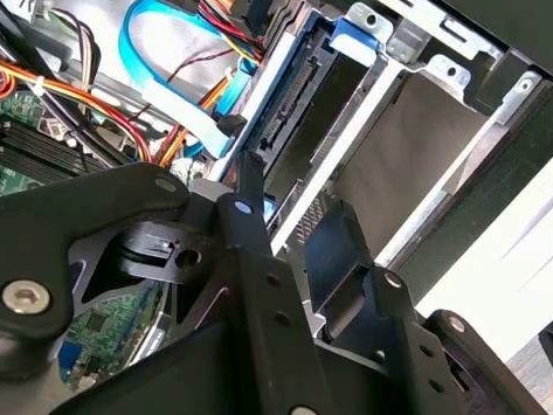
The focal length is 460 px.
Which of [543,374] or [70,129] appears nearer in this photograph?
[70,129]

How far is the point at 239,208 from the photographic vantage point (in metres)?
0.114

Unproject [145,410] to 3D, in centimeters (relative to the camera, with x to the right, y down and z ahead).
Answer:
(-1.8, 2.8, 6.1)

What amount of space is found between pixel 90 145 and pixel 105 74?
0.084 meters

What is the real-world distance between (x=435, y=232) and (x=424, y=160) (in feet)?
0.204

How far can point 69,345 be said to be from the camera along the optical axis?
16.43 inches

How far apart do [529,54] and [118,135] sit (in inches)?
9.75

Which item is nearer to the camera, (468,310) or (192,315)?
(192,315)

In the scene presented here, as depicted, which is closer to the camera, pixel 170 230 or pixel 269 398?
pixel 269 398

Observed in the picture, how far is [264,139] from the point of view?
189mm

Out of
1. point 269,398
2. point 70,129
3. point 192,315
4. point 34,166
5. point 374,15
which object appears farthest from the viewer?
point 34,166

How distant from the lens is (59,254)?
7.5 cm

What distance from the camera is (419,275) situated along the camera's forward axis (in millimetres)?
197

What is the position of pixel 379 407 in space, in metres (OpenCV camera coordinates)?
(0.019, 0.036, 0.083)

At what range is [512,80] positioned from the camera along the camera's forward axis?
0.165 metres

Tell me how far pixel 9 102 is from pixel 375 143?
25.2 cm

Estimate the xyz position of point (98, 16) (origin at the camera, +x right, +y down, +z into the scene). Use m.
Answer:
(-0.117, -0.125, 0.304)

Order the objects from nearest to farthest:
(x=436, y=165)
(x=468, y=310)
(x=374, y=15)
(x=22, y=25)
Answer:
1. (x=374, y=15)
2. (x=436, y=165)
3. (x=22, y=25)
4. (x=468, y=310)

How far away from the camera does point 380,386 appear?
0.088 m

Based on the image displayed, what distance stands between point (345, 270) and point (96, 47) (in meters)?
0.212

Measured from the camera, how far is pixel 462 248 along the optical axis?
0.626 feet

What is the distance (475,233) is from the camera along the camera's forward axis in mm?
188

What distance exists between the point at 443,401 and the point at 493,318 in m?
0.408
